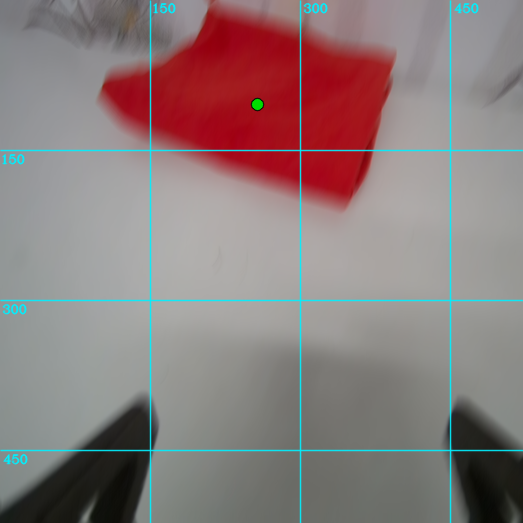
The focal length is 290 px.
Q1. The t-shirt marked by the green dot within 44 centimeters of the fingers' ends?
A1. Yes.

